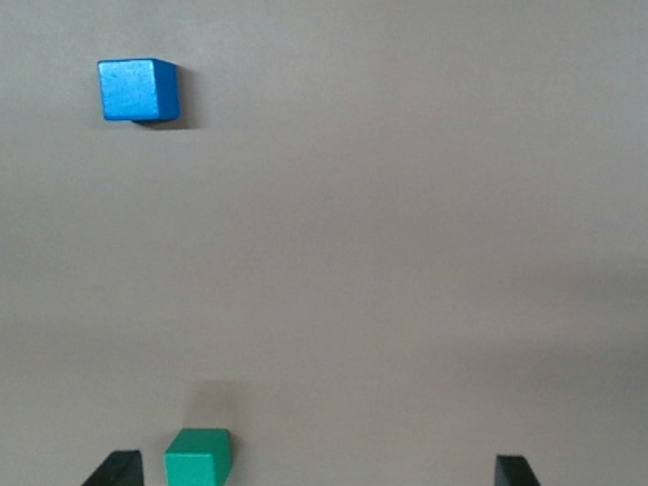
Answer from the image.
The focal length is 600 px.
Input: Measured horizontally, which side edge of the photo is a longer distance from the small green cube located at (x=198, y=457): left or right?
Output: right
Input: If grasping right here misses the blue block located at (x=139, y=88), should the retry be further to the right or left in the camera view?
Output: left
